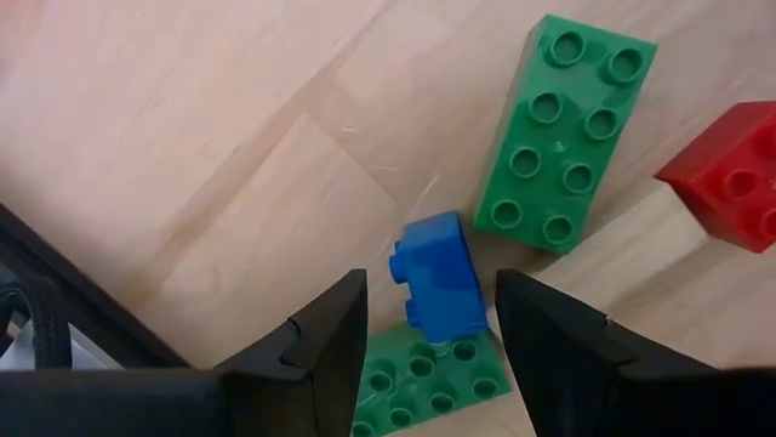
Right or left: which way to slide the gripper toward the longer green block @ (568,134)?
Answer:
Right for the longer green block @ (568,134).
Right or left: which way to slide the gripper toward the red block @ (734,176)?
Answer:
Right for the red block @ (734,176).
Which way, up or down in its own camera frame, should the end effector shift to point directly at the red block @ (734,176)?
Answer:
Camera frame says up.
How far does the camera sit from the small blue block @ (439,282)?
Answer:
It's about 116 millimetres away.
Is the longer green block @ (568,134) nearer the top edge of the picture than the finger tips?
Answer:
Yes.
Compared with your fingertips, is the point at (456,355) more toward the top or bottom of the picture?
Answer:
The point at (456,355) is nearer the bottom of the picture than the fingertips.
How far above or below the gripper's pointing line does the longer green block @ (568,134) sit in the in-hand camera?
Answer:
41 millimetres up in the wrist view.
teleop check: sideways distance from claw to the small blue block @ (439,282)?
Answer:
My estimate is 4 millimetres right.
